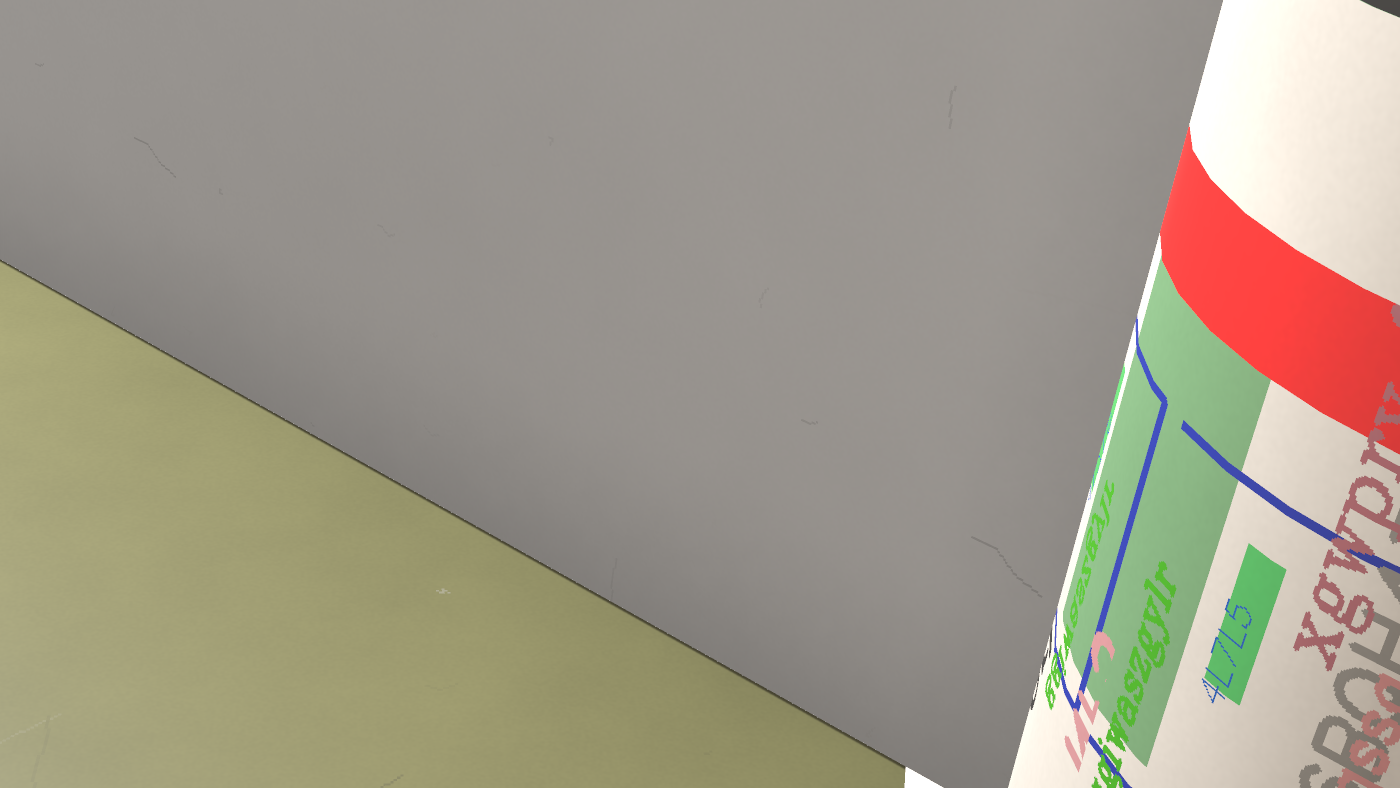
When the spot at (758, 391) and the spot at (1120, 496) are compared by camera distance, the farther is the spot at (758, 391).
Weighing the spot at (286, 453) against the spot at (747, 82) for camera distance, the nearer is the spot at (747, 82).
In camera coordinates, the spot at (612, 221) has a depth of 290 mm.
The depth at the spot at (943, 316) is 257 mm.
